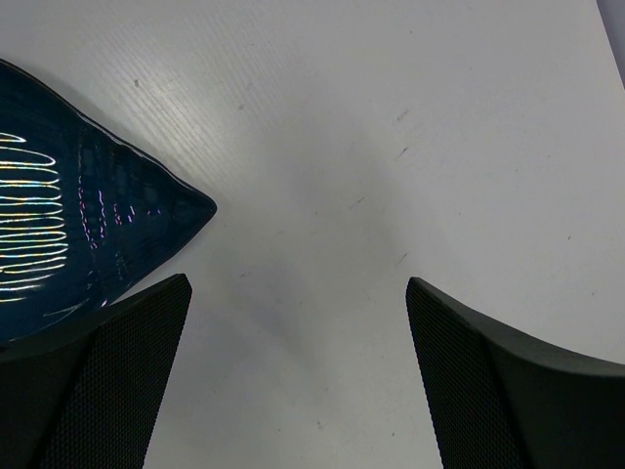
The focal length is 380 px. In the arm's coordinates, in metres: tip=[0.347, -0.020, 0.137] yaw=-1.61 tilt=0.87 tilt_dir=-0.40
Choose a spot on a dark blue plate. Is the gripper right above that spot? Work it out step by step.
Dark blue plate: at (78, 225)
Spot straight below the gripper: (232, 247)
Gap right in the image ~ -0.091 m
Gap up in the image ~ 0.016 m
Image right, in the arm's axes = (cos(yaw), sin(yaw)) = (cos(-1.61), sin(-1.61)) = (-0.039, -0.999)
Image up, in the arm's axes = (-sin(yaw), cos(yaw)) = (0.999, -0.039)
Move = gap right * image right + gap up * image up = -0.091 * (-0.039, -0.999) + 0.016 * (0.999, -0.039) = (0.020, 0.090) m
Goal = tip + move = (0.347, -0.020) + (0.020, 0.090) = (0.367, 0.070) m
Distance to move = sqrt(0.020**2 + 0.090**2) = 0.092 m
Lined up (within 0.02 m)? 0.092 >= 0.02, so no
